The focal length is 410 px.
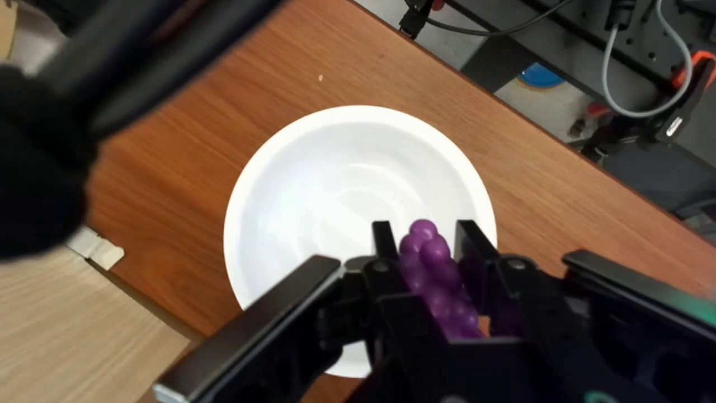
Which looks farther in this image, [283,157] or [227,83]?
[227,83]

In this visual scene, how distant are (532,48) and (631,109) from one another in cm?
11.7

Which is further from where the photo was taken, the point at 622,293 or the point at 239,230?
the point at 239,230

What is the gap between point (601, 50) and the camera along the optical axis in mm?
410

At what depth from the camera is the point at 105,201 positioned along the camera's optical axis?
395mm

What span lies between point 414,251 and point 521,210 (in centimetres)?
24.6

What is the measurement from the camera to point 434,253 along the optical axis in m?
0.17

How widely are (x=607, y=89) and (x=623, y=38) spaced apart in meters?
0.06

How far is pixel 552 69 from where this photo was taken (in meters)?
0.42

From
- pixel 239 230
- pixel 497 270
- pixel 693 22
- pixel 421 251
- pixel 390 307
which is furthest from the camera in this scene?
pixel 693 22

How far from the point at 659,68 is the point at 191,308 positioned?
1.681ft

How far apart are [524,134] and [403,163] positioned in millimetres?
124

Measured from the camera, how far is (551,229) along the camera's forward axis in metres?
0.38

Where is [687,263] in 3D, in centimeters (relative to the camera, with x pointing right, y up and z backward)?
(30.1, -5.5, -37.6)

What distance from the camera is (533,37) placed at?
1.355 feet

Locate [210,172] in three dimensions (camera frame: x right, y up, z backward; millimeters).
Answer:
(-141, 29, -390)

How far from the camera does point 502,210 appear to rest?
1.249ft

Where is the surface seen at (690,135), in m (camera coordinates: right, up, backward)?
(0.335, 0.068, -0.415)

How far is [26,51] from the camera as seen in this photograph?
394 millimetres

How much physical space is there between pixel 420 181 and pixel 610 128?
0.836 feet

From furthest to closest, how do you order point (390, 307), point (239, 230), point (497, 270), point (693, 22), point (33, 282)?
point (693, 22) > point (33, 282) > point (239, 230) > point (497, 270) > point (390, 307)

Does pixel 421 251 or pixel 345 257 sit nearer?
pixel 421 251

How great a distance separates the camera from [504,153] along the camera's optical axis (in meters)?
0.38
